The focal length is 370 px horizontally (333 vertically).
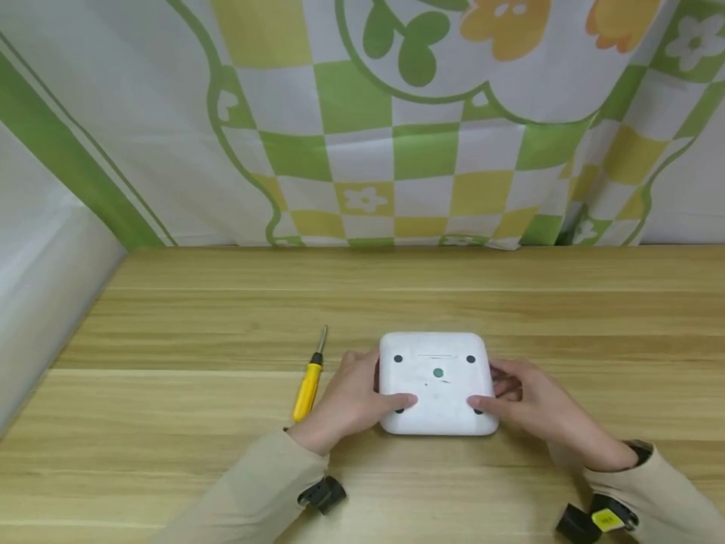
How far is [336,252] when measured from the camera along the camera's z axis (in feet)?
2.01

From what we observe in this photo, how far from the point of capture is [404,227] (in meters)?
0.52

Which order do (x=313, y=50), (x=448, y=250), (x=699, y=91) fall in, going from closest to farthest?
(x=313, y=50) < (x=699, y=91) < (x=448, y=250)

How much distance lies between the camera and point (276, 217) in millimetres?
528

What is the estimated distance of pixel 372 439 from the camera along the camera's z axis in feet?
1.31

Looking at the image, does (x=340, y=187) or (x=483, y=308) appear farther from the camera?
(x=483, y=308)

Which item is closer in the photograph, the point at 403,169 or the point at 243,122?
the point at 243,122

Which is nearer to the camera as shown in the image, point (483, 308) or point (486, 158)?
point (486, 158)

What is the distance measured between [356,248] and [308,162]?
22.5 centimetres

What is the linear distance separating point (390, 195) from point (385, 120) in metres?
0.10

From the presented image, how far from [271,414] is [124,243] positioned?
0.42 meters

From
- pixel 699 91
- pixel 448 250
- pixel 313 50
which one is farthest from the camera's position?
pixel 448 250

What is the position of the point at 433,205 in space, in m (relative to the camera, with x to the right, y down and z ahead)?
(0.093, -0.096, 0.481)

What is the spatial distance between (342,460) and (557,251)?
47.2cm

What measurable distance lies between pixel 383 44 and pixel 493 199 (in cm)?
23.8

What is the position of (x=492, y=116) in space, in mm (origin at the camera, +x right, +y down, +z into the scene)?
(138, -182, 386)

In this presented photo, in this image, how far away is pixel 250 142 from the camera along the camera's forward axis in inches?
16.16

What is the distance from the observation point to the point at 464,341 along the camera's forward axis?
0.44 meters

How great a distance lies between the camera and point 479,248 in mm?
605

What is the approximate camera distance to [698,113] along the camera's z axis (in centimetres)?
39.9

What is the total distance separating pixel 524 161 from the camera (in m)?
0.43

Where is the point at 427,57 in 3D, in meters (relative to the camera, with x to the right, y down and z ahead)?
(0.060, -0.221, 0.340)

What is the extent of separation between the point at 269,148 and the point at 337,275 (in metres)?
0.23
